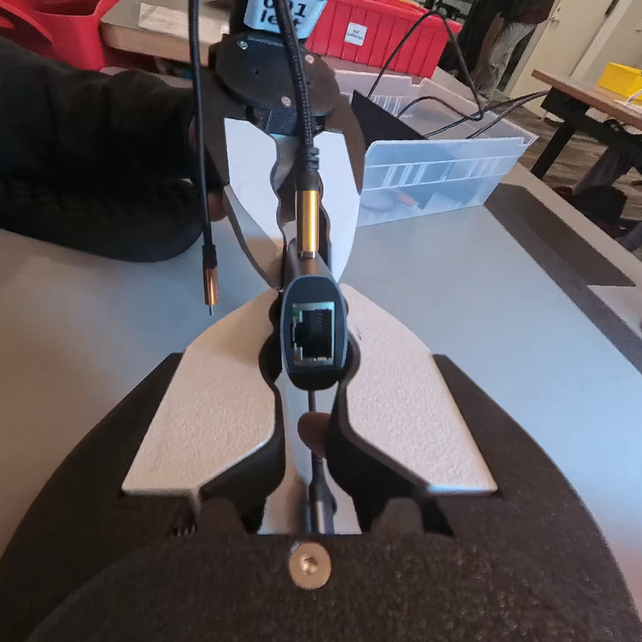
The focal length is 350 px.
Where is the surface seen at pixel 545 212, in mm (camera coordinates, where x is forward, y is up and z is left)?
(565, 170, -350)

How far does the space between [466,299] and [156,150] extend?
31.4cm

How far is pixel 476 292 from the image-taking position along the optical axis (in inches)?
14.75

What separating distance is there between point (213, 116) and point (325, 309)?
5.84 inches

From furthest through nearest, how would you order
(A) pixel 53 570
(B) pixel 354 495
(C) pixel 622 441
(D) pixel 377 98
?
(D) pixel 377 98
(C) pixel 622 441
(B) pixel 354 495
(A) pixel 53 570

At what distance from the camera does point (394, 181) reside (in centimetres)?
37.4

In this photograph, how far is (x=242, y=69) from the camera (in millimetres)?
189

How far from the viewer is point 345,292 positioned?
0.120 m

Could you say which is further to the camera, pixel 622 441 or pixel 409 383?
pixel 622 441

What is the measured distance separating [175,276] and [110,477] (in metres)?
0.251

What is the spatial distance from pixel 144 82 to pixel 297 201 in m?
0.259

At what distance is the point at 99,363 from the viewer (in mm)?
224

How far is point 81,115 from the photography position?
27.1cm

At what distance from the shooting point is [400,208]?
0.422m

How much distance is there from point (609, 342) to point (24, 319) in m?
0.507

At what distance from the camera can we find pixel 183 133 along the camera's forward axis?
0.886 ft

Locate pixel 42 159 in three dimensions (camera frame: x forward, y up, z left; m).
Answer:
(0.287, 0.135, 0.233)

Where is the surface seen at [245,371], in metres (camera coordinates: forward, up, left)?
(0.088, -0.012, 0.019)

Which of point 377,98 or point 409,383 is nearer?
point 409,383

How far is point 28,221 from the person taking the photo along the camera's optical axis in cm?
27.5

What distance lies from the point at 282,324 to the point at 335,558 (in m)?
0.051

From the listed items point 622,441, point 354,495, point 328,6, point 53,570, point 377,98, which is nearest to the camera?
point 53,570

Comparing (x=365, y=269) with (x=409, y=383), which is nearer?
(x=409, y=383)
